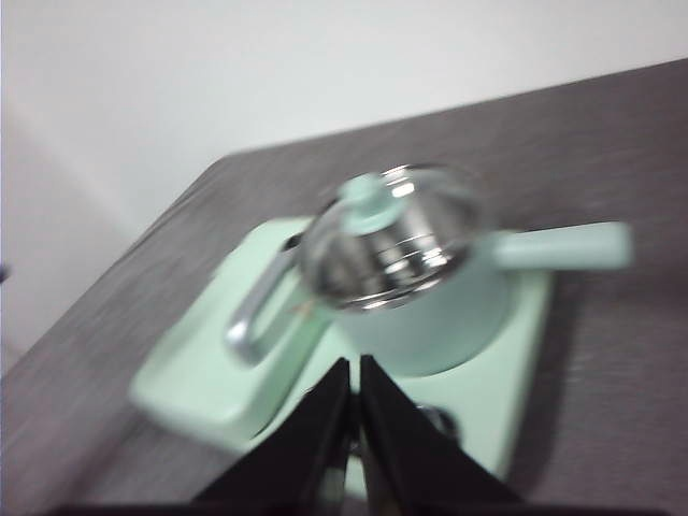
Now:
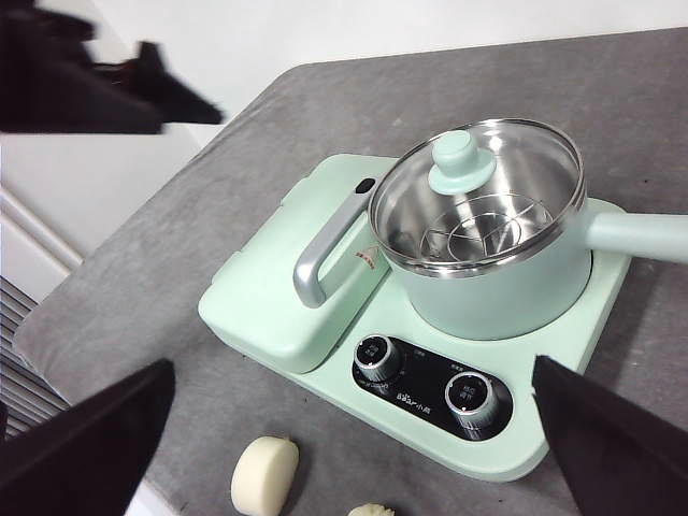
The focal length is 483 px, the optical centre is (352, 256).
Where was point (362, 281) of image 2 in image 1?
[300, 336]
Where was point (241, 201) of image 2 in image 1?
[177, 284]
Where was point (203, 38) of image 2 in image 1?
[132, 137]
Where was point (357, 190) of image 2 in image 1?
[285, 249]
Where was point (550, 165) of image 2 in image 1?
[458, 199]
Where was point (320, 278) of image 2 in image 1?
[256, 338]
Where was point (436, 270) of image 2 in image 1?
[367, 306]
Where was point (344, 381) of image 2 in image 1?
hidden
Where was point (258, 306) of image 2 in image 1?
[195, 379]
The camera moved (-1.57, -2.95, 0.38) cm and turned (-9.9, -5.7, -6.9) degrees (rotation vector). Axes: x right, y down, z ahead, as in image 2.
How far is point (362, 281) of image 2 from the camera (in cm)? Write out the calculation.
In image 1: (300, 336)
Lens distortion: small
Corrected for the turn = (300, 336) rotated by (9.9, 5.7, 6.9) degrees = (345, 248)
Disparity in y = 248 - 281 = -33 px
Pixels from centre = 248 - 256 = -8 px
Depth = (focal length · move down - pixels from centre · move ahead) / disparity = (483 · (-2.95) - (-8) · 0.38) / (-33) = (-1424.85 - (-3.04)) / (-33) = -1421.81 / (-33) = 43.1 cm
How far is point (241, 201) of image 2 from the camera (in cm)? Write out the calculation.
In image 1: (177, 284)
Lens distortion: small
Corrected for the turn = (177, 284) rotated by (9.9, 5.7, 6.9) degrees = (231, 183)
Disparity in y = 183 - 201 = -18 px
Pixels from centre = 183 - 256 = -73 px
Depth = (focal length · move down - pixels from centre · move ahead) / disparity = (483 · (-2.95) - (-73) · 0.38) / (-18) = (-1424.85 - (-27.74)) / (-18) = -1397.11 / (-18) = 77.6 cm
